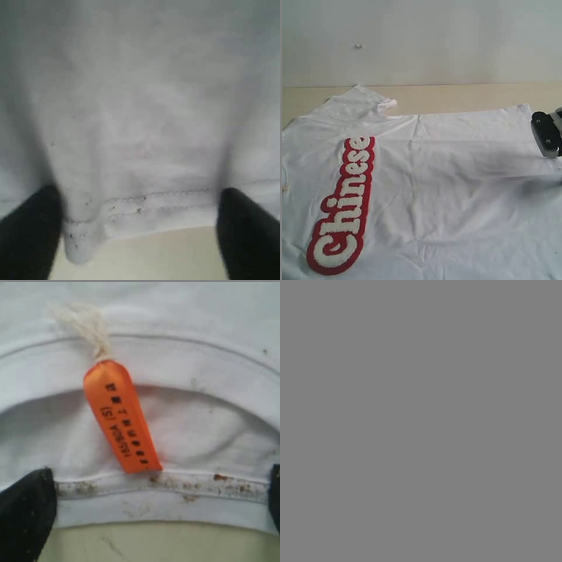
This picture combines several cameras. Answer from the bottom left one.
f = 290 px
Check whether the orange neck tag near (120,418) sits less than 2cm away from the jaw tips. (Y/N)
N
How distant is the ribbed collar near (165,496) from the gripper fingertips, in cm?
0.8
